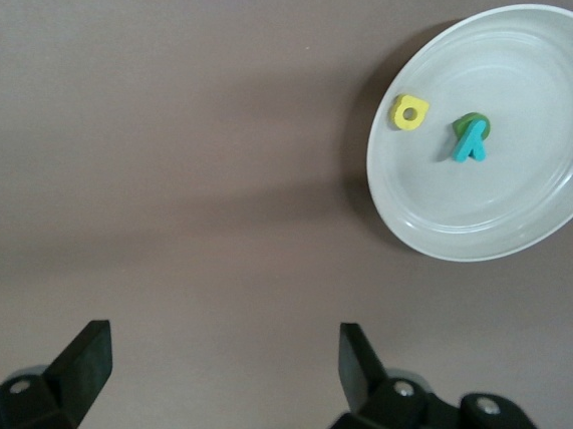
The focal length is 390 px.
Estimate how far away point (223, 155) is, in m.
0.310
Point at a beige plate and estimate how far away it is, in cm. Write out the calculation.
Pixel: (493, 208)
Opposite edges: (469, 18), (469, 262)
Apparent size = 262 - 18 = 244 px
Actual size: about 19.3 cm
Depth = focal length * actual size / apparent size = 390 * 19.3 / 244 = 30.8 cm
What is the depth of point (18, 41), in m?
0.273
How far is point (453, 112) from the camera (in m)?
0.301
